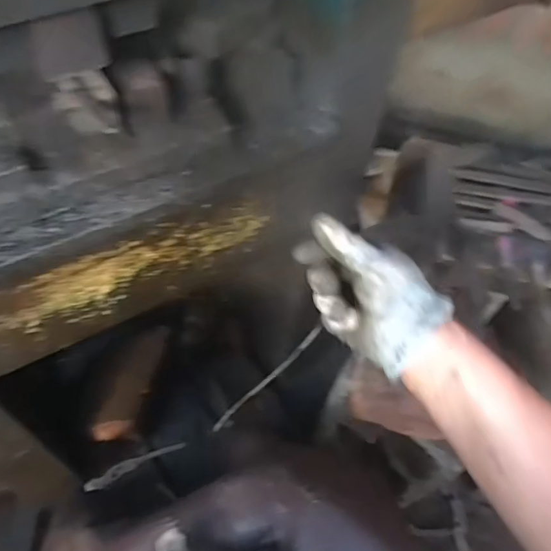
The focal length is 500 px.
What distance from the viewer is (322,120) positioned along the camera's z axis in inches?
19.15

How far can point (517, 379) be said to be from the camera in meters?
0.342

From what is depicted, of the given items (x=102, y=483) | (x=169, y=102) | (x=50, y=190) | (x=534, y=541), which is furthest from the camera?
(x=102, y=483)

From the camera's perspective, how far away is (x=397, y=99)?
4.207 ft

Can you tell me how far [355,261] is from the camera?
38.0 centimetres

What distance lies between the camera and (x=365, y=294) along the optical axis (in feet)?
1.232

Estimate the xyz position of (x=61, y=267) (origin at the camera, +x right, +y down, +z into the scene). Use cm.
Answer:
(-19.3, -0.7, 44.9)

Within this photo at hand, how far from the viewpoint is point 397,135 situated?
1.329m

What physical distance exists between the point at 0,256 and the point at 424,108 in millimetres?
1124

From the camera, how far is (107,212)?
414 millimetres

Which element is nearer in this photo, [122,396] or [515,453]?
[515,453]

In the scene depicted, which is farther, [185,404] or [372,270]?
[185,404]

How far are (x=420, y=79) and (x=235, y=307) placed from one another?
0.710 meters

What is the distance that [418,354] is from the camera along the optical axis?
1.198 ft

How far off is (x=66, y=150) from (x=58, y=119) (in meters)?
0.023

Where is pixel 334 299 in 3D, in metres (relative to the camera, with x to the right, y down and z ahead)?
(0.044, 0.018, 0.380)

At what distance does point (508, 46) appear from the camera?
1160 mm

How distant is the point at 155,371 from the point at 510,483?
72.5 centimetres

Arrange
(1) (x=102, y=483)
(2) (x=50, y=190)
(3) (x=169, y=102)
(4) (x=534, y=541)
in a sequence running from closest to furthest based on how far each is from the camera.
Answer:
(4) (x=534, y=541), (2) (x=50, y=190), (3) (x=169, y=102), (1) (x=102, y=483)

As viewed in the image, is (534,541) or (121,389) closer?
(534,541)

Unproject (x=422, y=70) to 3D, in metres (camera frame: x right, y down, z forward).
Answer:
(0.349, -0.485, 1.221)

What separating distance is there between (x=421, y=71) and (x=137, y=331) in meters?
0.892

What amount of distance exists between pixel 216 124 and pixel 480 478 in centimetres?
35.3
